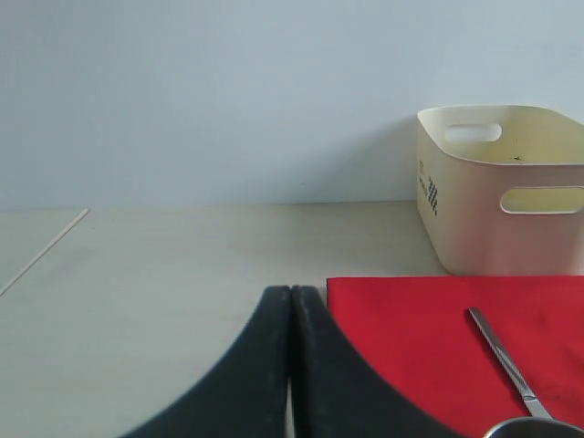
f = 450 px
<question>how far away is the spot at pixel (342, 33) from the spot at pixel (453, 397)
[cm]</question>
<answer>45.3</answer>
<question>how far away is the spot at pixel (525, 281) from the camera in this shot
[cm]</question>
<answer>48.2</answer>
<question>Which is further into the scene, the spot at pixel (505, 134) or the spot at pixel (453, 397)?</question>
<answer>spot at pixel (505, 134)</answer>
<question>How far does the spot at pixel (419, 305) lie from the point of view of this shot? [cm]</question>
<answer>45.4</answer>
